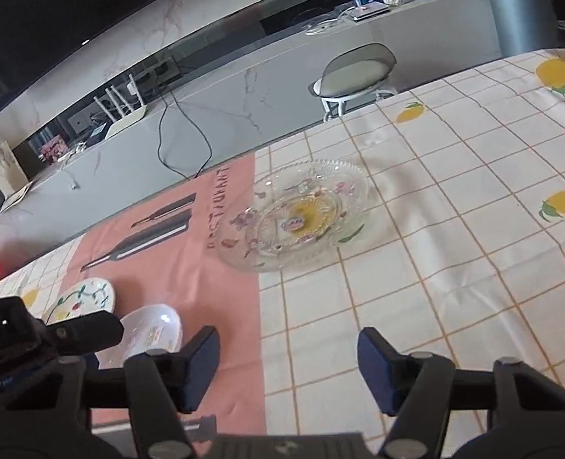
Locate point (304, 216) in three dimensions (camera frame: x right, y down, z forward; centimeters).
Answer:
(2.0, -1.2, 36.3)

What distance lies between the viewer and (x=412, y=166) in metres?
0.353

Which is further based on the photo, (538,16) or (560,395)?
(538,16)

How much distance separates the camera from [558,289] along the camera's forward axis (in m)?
0.201

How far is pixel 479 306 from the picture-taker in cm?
22.0

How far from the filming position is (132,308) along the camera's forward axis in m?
0.368

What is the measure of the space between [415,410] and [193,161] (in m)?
1.537

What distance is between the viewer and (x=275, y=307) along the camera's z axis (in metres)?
0.294

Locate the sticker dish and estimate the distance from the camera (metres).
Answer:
(150, 328), 0.328 metres

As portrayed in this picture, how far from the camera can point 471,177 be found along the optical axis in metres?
0.309

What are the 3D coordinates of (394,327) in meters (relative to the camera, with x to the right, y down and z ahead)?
(0.069, 0.061, 0.238)

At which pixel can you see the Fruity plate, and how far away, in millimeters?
(83,299), 409 millimeters

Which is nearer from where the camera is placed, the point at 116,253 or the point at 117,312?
the point at 117,312

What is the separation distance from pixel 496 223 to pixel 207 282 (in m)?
0.243

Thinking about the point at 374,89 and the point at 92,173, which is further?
the point at 92,173

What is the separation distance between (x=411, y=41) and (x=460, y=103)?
106.5 centimetres

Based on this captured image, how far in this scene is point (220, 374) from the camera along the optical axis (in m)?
0.265

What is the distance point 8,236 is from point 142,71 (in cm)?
104.3

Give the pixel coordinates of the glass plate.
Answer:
(296,216)

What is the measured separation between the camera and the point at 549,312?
0.635 feet
